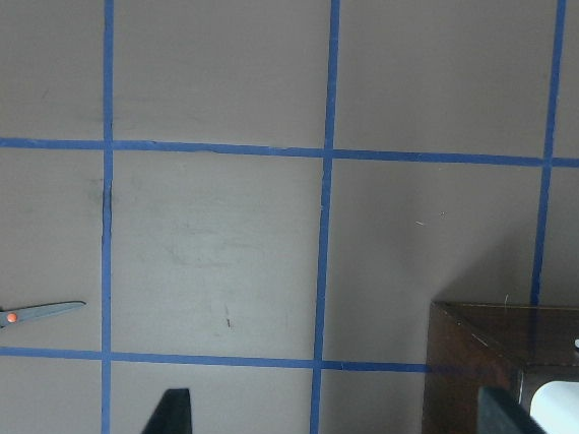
What depth does the camera see the point at (410, 206) at in centimeters? A rough figure will do. Reply in plain English.
By my estimate, the point at (410, 206) is 52 cm from the camera.
What's the depth to the point at (174, 45) in centimeters? A rough figure will do. Reply in plain English.
The point at (174, 45) has a depth from the camera of 51 cm.
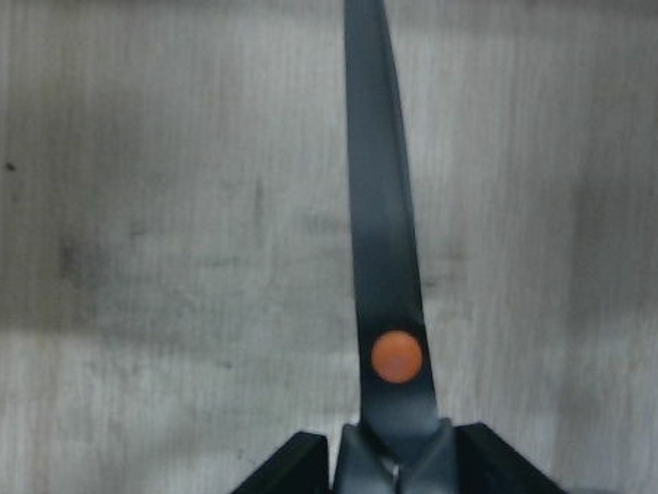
What depth does the camera see the point at (575, 130) at in centimeters? A rough figure will do. Reply in plain English.
By my estimate, the point at (575, 130) is 20 cm from the camera.
What's the depth to the point at (337, 298) in centimeters? A rough figure will do. Reply in plain English.
The point at (337, 298) has a depth from the camera of 19 cm.
